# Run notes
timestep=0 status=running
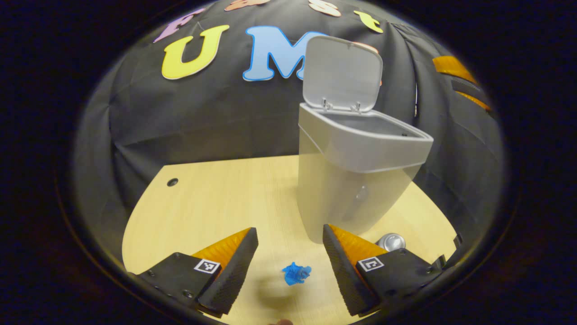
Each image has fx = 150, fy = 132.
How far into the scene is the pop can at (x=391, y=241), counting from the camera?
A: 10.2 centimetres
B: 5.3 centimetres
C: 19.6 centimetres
C
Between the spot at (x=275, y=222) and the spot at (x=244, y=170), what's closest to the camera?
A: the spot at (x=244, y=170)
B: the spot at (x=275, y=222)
B
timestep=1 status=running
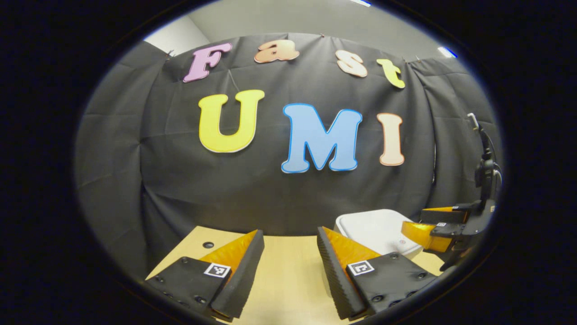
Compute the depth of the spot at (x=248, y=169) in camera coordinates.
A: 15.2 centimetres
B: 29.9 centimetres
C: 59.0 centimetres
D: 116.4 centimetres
C
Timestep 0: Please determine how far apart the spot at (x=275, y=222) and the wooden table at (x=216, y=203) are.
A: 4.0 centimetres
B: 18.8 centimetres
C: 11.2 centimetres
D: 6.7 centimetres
B
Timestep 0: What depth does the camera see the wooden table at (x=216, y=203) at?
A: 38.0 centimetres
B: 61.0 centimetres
A
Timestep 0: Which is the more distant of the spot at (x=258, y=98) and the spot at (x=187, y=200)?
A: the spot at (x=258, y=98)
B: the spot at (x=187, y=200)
A
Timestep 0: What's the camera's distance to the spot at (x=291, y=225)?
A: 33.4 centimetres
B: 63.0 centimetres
A
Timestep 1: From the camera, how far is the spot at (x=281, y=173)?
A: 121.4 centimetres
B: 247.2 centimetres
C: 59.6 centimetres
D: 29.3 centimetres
C
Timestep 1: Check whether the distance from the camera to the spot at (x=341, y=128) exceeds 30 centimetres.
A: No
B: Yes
B
